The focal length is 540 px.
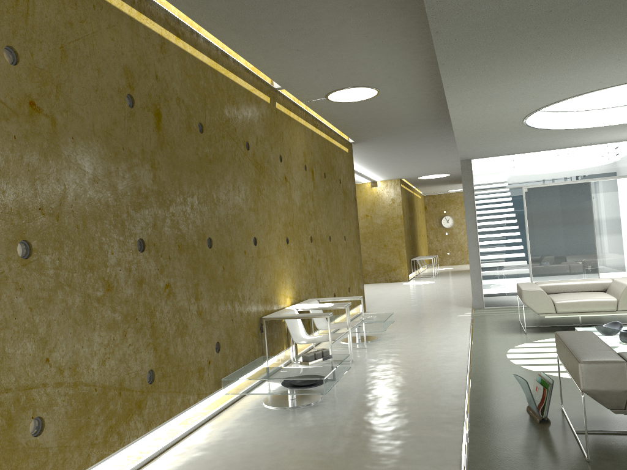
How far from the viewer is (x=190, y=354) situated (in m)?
4.23

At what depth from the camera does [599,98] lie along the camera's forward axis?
707cm

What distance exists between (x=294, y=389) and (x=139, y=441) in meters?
1.35

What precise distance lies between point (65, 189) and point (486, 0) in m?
2.66

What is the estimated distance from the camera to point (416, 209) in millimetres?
21544

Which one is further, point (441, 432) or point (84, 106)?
point (441, 432)

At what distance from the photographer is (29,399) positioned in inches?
107

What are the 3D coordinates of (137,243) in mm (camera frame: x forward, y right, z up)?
(3746, -1214, -57)

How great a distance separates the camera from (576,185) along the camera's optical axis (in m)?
9.31

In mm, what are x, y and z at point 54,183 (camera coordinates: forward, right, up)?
(2999, -1432, 286)

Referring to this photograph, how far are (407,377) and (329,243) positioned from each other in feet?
11.4

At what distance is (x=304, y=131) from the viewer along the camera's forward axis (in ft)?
25.2

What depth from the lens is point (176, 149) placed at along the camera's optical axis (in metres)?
4.28

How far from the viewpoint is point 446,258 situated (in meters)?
24.7

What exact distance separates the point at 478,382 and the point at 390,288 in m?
10.4

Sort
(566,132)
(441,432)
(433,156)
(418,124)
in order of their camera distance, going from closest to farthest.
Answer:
(441,432), (566,132), (418,124), (433,156)

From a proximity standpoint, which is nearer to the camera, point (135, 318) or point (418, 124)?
point (135, 318)

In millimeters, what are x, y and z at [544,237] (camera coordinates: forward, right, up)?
(9456, 4015, -37)

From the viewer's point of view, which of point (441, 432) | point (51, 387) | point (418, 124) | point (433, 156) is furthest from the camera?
point (433, 156)

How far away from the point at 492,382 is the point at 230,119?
3478 mm

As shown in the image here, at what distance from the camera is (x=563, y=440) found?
11.2 ft

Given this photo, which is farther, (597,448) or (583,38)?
(583,38)

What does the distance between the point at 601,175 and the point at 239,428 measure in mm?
7845
